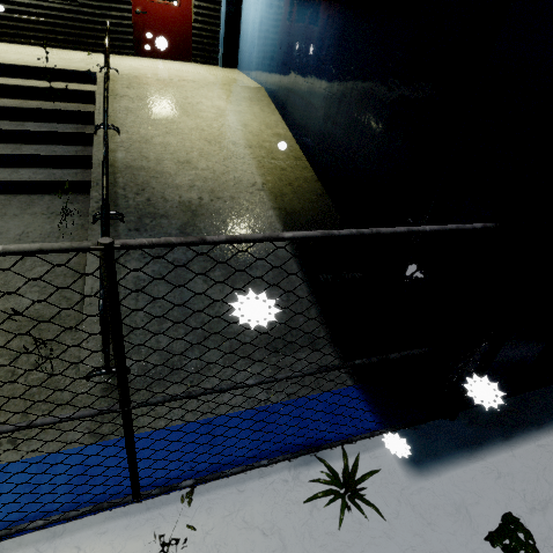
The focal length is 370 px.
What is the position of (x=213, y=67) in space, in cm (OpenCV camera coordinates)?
(-175, -581, 980)

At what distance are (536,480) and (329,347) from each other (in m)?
2.03

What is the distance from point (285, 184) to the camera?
5.92 m

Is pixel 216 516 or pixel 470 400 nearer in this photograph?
pixel 216 516

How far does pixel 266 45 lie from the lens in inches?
310

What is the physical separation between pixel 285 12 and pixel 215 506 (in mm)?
7915

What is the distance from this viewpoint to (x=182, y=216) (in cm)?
492

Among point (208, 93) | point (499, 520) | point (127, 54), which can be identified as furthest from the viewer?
point (127, 54)

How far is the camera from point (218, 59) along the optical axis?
394 inches

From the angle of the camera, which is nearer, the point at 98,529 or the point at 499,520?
the point at 98,529

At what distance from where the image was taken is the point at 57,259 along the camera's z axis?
15.2ft

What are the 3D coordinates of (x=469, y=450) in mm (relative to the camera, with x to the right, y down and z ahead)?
(1682, 1499, 3363)

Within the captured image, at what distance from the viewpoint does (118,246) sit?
1458 mm

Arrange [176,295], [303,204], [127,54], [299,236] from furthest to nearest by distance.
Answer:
[127,54] → [303,204] → [176,295] → [299,236]

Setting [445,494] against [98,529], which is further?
[445,494]

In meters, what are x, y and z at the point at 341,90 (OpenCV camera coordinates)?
(0.97, -2.76, 5.26)

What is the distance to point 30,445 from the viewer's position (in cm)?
287

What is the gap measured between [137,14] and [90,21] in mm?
1126

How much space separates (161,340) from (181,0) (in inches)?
373

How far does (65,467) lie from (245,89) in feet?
25.3

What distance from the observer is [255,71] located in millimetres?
8742

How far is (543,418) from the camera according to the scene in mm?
3753

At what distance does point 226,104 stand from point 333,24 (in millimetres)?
2819
